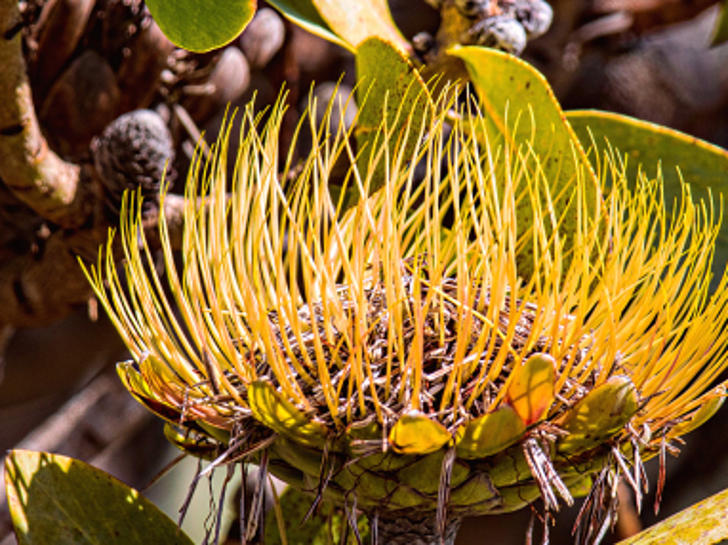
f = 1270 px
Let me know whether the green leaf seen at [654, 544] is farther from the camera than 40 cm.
Nope
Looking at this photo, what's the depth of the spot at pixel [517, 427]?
18.7 cm
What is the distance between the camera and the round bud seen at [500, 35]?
25.6 cm
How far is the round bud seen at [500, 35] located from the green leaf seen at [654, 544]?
11.0 cm
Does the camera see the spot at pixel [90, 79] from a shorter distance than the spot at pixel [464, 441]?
Nope
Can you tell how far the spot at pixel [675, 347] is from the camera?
21.7 cm
